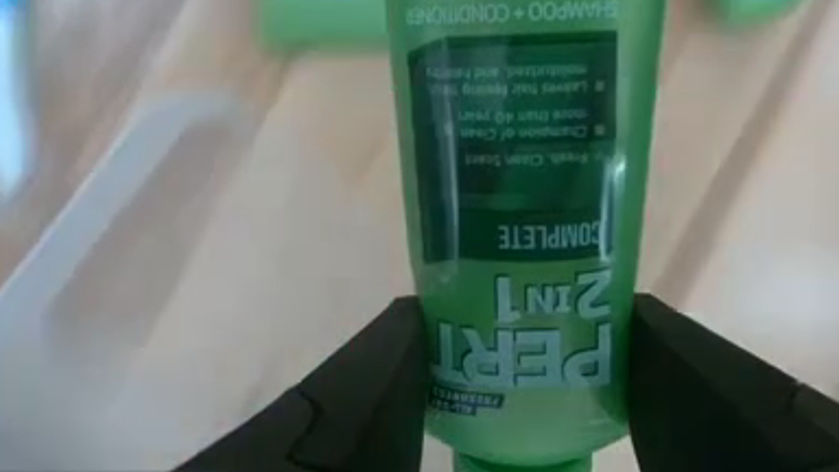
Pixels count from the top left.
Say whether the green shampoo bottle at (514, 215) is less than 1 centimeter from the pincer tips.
no
